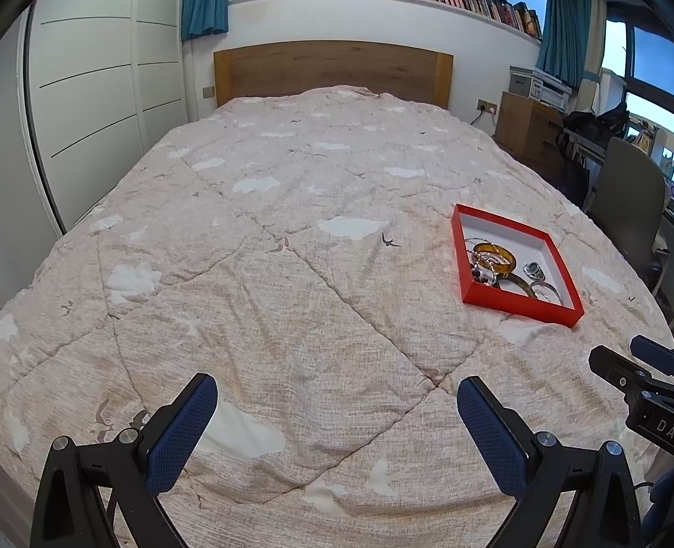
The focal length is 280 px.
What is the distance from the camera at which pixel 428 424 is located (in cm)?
22.7

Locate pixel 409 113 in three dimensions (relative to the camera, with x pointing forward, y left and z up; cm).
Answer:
(122.2, -35.6, 80.6)

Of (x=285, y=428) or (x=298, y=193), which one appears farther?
(x=298, y=193)

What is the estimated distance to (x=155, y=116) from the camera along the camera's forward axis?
1221 millimetres

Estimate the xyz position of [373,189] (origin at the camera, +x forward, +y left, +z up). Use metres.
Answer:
(0.575, -0.077, 0.178)

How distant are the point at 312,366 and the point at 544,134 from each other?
2.049 m

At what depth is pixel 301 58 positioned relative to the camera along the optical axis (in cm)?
141.3

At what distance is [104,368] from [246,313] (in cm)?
19.7

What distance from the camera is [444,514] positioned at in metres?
0.151

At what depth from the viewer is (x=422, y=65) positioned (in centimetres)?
143.0

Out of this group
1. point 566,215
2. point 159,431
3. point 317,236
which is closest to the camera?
point 159,431

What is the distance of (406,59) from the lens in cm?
141.0

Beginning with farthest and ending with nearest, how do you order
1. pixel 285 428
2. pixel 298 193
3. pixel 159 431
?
pixel 298 193, pixel 285 428, pixel 159 431

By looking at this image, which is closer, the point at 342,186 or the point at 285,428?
the point at 285,428

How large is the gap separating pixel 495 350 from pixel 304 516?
0.262 metres

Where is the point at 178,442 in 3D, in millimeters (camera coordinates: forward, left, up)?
(65, 49, -51)

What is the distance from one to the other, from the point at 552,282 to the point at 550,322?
11.7 cm

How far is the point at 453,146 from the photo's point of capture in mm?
960

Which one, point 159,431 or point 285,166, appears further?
point 285,166

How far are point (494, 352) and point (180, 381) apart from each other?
0.347m

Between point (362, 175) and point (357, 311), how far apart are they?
42.0 cm

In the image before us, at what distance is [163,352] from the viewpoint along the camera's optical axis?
270mm

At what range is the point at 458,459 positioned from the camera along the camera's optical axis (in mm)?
195
